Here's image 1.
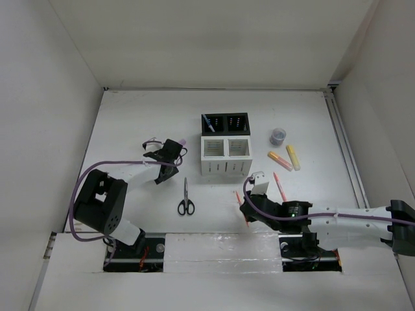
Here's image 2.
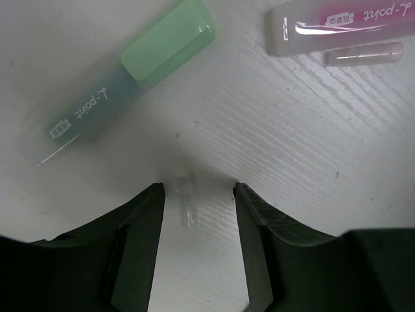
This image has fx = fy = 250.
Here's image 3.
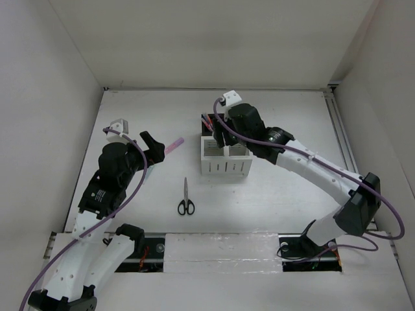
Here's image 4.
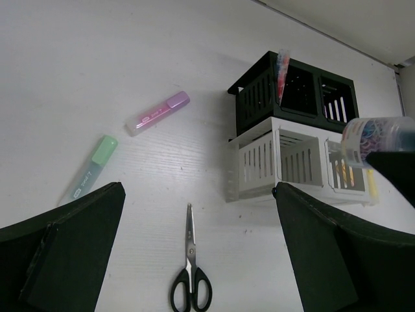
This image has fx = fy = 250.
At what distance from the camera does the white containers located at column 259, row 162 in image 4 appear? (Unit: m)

Roughly 0.373m from the viewpoint.

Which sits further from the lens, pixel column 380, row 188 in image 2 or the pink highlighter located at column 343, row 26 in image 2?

Looks like pixel column 380, row 188 in image 2.

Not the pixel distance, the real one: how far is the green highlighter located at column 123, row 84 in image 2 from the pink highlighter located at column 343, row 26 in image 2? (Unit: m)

Best guess: 0.106m.

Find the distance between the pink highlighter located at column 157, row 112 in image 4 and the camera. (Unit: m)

0.401m, roughly.

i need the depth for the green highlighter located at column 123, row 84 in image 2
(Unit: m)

Maybe 0.120m.

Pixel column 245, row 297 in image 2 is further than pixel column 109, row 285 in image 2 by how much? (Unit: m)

By about 0.109m.

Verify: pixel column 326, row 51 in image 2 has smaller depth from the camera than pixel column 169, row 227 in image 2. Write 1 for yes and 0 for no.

1

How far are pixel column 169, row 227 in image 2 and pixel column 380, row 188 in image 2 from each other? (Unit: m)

roughly 0.133m

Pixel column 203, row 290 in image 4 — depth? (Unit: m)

I'd say 0.379m.

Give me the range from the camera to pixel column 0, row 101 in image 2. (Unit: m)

Estimated at 0.134m.

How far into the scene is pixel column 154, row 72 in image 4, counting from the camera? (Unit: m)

Roughly 0.431m.

